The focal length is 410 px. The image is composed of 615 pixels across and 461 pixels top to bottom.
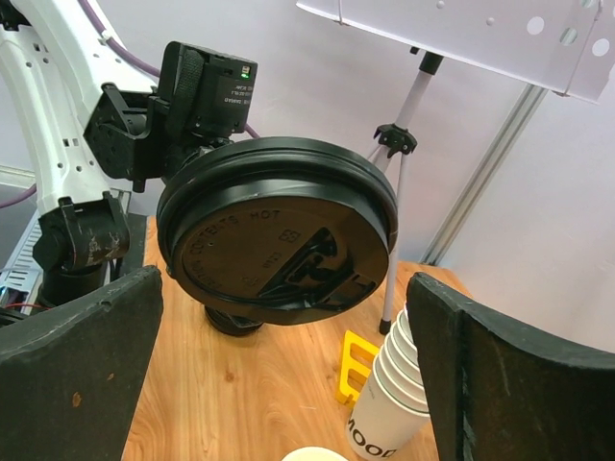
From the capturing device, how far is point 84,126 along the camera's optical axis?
35.3cm

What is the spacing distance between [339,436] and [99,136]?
0.420 metres

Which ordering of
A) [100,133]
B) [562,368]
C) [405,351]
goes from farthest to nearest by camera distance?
1. [405,351]
2. [100,133]
3. [562,368]

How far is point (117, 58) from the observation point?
1.194 ft

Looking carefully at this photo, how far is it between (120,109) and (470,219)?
859 mm

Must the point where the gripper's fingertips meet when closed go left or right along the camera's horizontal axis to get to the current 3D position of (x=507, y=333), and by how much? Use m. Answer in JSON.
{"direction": "right", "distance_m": 0.051}

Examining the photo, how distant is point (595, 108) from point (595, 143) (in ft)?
0.226

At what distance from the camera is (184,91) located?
11.36 inches

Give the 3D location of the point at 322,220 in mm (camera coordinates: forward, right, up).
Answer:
(130, 5, 3)

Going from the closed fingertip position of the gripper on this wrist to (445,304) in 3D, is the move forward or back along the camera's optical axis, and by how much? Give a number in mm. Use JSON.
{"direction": "back", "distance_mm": 39}

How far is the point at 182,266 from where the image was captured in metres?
0.141

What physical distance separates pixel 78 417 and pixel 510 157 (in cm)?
98.2

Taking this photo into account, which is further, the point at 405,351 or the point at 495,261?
the point at 495,261

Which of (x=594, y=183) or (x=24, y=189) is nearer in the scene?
(x=24, y=189)

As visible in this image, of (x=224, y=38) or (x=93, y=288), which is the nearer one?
(x=93, y=288)

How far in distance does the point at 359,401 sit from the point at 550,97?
74.2 centimetres

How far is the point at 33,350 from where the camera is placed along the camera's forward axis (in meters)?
0.078

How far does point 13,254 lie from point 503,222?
2.940 ft

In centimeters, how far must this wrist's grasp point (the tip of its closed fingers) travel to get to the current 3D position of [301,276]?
0.7

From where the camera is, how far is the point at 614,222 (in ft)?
2.284

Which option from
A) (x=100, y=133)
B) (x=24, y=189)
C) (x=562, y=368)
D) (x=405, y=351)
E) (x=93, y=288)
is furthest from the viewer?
(x=24, y=189)

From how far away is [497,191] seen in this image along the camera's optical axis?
3.050ft

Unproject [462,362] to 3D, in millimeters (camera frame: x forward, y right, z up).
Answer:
(98, 37, -31)

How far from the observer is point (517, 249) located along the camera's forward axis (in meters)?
0.857

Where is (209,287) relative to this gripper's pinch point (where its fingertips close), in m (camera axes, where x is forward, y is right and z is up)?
(0.006, -0.029, -0.004)

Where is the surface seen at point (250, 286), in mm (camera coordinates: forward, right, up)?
(156, -22, -21)

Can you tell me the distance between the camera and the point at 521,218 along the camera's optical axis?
33.98 inches
